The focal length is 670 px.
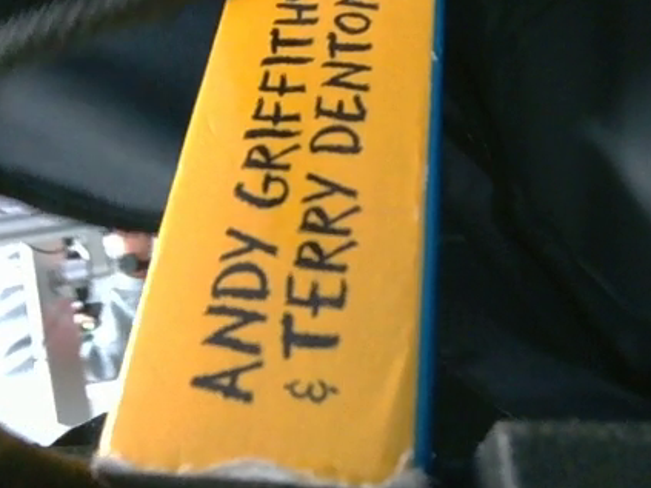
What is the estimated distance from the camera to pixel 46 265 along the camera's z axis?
957 millimetres

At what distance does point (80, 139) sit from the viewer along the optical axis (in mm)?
180

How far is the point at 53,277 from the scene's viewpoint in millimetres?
962

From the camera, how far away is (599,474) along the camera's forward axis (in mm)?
31

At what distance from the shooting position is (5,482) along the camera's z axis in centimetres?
3.3
